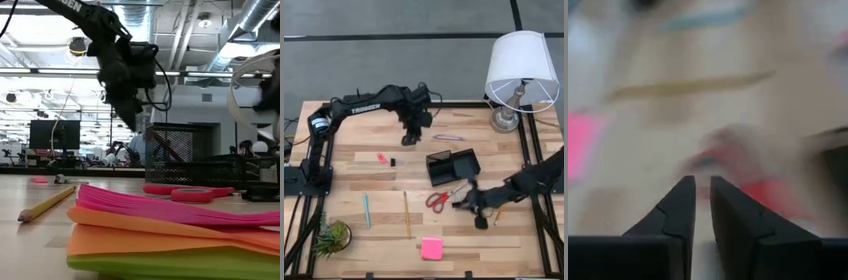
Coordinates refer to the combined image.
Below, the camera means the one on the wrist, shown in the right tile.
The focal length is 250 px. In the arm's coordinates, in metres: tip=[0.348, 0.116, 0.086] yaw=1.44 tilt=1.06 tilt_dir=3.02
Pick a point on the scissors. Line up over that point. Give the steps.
Scissors: pixel (740, 166)
Where the gripper would land: (696, 253)
Offset right in the picture ≈ 0.043 m
Offset up in the picture ≈ 0.073 m
Picture right, in the arm's axes = (cos(yaw), sin(yaw)) = (cos(1.44), sin(1.44)) = (0.130, 0.991)
Picture up, in the arm's axes = (-sin(yaw), cos(yaw)) = (-0.991, 0.130)
Move = offset right × picture right + offset up × picture up = 0.043 × (0.130, 0.991) + 0.073 × (-0.991, 0.130) = (-0.067, 0.052) m
Target = tip + move = (0.348, 0.116) + (-0.067, 0.052) = (0.281, 0.168) m
Length of the move = √((-0.067)² + 0.052²) = 0.085 m
Lined up already (within 0.02 m)? 0.085 ≥ 0.02, so no
